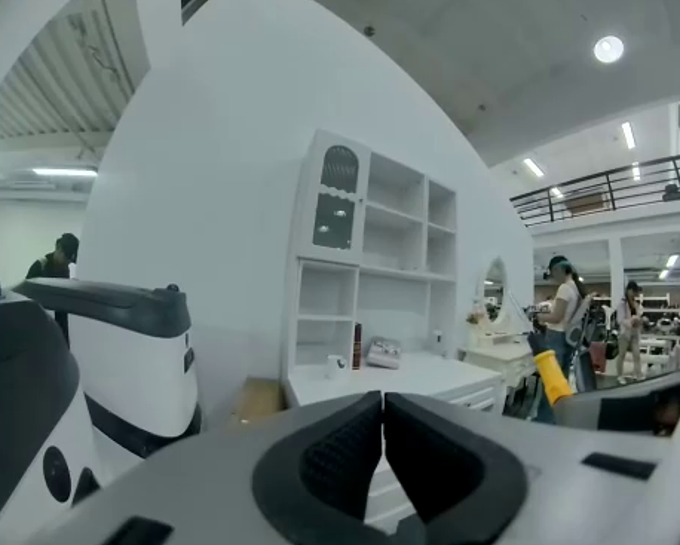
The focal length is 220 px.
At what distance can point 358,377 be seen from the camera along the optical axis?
0.927m

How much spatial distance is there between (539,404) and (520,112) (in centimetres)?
566.5

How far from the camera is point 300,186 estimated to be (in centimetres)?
115.4

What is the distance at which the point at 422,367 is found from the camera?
108.8cm

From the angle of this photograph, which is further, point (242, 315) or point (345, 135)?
point (345, 135)

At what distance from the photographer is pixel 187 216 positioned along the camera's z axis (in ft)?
3.465

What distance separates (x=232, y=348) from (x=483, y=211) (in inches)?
89.94

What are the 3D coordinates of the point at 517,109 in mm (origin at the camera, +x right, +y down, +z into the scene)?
(3747, -3761, 3389)

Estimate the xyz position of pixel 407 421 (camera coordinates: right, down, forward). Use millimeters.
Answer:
(26, 62, 80)

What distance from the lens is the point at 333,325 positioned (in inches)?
49.41

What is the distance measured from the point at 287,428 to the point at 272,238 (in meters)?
1.191

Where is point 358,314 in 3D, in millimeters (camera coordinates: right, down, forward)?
(108, 250, 1327)

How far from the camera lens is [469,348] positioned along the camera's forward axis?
5.046 ft

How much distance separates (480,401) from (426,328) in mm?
689

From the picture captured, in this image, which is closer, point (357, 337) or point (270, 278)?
point (357, 337)

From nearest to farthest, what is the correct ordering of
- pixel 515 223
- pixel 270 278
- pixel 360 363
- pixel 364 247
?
pixel 360 363 < pixel 270 278 < pixel 364 247 < pixel 515 223

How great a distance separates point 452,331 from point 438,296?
0.269 metres

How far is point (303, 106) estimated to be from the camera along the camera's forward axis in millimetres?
1300

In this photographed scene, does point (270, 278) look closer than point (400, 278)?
Yes

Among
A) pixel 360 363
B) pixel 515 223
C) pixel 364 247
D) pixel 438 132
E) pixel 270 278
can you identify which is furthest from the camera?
pixel 515 223

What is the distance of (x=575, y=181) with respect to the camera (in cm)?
290.6

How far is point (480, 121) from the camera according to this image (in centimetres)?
418.0

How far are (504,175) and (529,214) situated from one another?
1.301m
